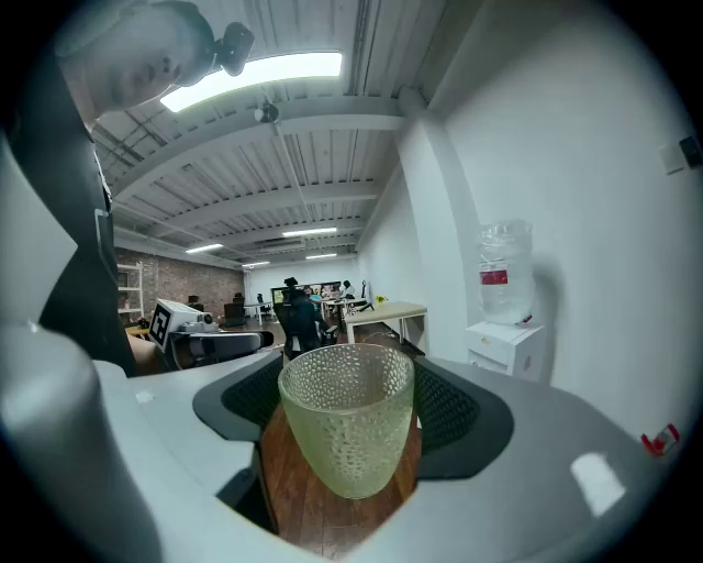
- Let me know the depth of pixel [215, 352]. (Unit: centimeters)
= 15.7
- Next, the distance between the cup at [348, 423] and pixel [215, 352]. (Unit: centimeters)
= 19.4
- How far is the cup at [348, 423] from me, looking through this camera, in centimeters?
= 5.5
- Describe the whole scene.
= A wide fisheye view from a gripper shows a pale greenish, bumpy-textured cup between its dark pads. Behind it is a long room with white walls, strip lights and tables, with people further back and a water dispenser on the right. A person wearing something dark leans in at the upper left, and another gripper-like device with a black and white marker is visible on the left.
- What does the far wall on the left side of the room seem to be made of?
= Brick
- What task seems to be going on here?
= Gripping a textured cup
- Work out how far pixel [420, 372] is from the camera's viewpoint. (Unit: centimeters)
= 7.5
